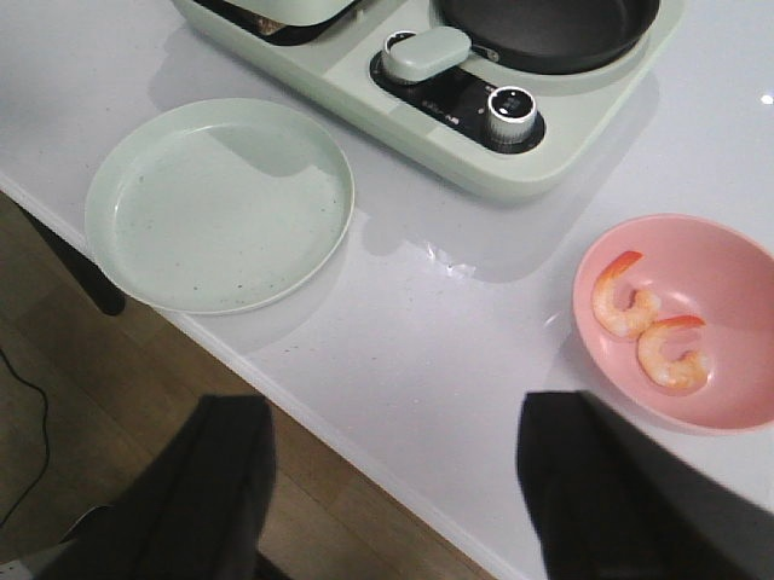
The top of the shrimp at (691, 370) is 0.6 inches above the work surface.
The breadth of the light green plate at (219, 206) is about 7.3 inches.
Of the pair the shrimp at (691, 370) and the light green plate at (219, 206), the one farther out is the light green plate.
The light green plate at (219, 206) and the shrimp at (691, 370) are 13.1 inches apart.
